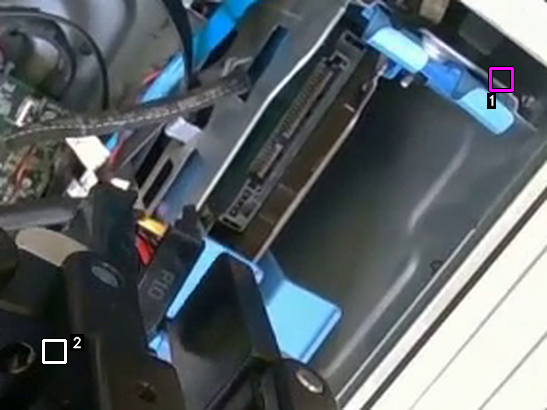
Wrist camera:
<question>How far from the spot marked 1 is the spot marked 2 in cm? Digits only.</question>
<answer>15.7</answer>
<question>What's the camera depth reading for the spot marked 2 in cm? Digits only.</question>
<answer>10.4</answer>
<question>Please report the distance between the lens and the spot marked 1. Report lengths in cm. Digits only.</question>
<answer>22.0</answer>
